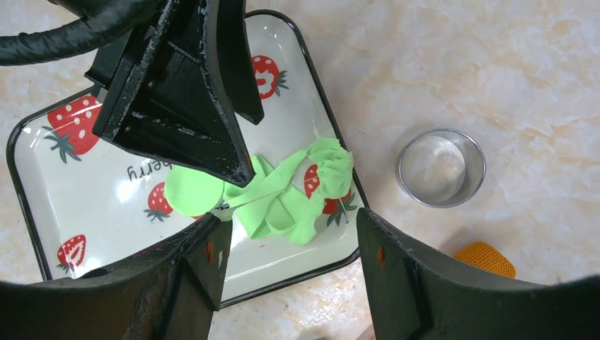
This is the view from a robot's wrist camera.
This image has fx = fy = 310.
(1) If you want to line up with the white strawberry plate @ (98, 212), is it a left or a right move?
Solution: Easy: left.
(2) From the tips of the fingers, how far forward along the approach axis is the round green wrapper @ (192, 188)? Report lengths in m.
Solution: Something like 0.113 m.
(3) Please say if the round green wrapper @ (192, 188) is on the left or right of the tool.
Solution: From what I can see, left.
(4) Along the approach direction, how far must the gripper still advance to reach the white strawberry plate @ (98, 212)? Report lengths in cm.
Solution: Approx. 10.4 cm.
